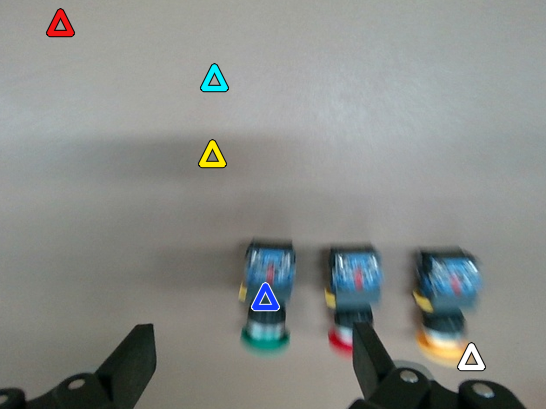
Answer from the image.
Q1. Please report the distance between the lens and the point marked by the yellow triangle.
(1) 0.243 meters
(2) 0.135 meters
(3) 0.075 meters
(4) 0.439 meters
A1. 1

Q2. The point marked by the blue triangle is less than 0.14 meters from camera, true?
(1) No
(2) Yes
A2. 1

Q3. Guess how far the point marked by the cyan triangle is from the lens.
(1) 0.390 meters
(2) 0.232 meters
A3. 2

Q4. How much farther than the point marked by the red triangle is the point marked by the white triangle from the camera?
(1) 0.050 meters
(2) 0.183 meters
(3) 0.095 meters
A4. 1

